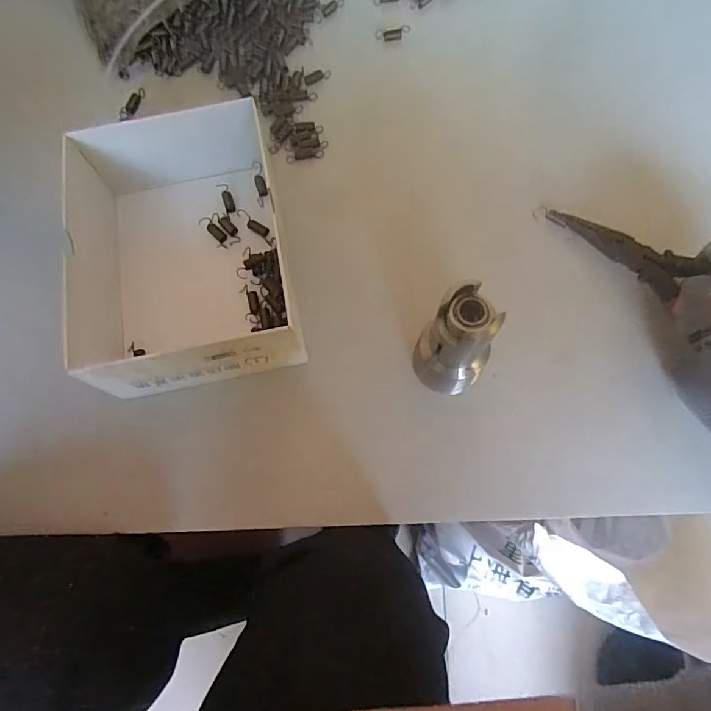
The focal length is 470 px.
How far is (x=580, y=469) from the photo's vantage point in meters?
0.314

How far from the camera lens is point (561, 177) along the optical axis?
38.5 centimetres

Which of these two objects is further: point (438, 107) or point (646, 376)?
point (438, 107)

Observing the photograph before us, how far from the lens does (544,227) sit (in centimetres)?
36.1

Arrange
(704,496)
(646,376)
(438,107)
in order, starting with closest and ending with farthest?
1. (704,496)
2. (646,376)
3. (438,107)

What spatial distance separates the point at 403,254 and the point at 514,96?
0.190 metres

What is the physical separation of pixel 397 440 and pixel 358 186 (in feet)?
0.658

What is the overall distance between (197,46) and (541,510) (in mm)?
467

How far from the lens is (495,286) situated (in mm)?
349

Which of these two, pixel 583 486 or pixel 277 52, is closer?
pixel 583 486

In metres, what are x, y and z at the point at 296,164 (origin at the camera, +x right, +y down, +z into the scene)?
(-0.049, -0.157, 0.390)

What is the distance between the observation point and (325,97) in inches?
16.02

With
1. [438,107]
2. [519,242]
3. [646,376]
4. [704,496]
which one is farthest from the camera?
[438,107]

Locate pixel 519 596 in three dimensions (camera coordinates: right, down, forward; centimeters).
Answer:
(20.5, 30.1, 59.3)

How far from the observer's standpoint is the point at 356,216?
36.6 centimetres

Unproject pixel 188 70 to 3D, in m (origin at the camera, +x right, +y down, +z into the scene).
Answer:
(-0.147, -0.251, 0.418)

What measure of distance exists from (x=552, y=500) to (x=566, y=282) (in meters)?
0.154

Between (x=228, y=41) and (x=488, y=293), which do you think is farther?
(x=228, y=41)

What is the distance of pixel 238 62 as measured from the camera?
0.415 m

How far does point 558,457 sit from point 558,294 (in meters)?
0.115

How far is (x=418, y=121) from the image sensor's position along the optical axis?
1.324ft

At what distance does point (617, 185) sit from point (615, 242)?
68 mm

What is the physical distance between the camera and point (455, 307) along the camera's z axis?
257mm
